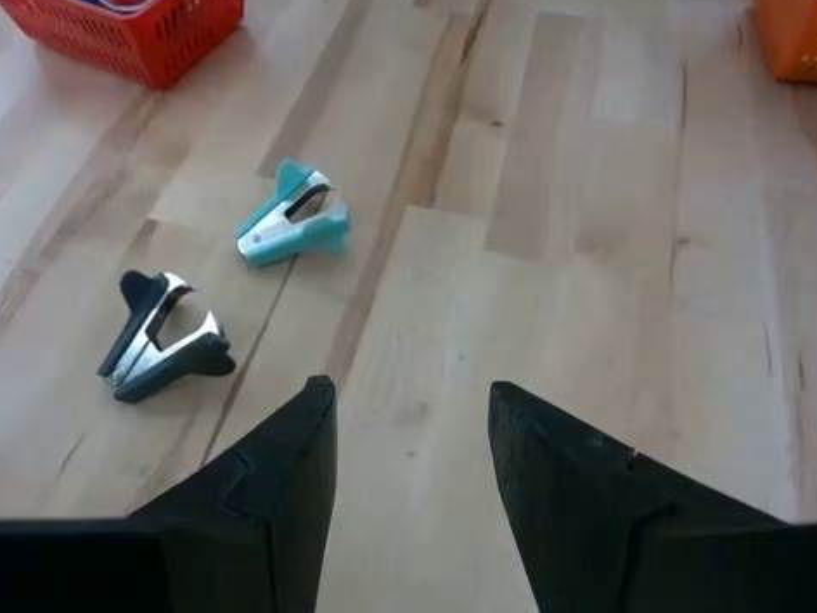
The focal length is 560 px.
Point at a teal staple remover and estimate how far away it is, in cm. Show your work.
Location: (283, 232)
Edges: (277, 261), (328, 182)
Span in the image = √((328 − 277)² + (261 − 182)²) = 94 px
Real span ≈ 4.7 cm
Distance from the camera = focal length × real span ÷ span in the image = 560 × 4.7 ÷ 94 = 28.0 cm
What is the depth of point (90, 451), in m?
0.229
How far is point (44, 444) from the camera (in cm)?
23.1
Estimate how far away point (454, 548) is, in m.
0.206
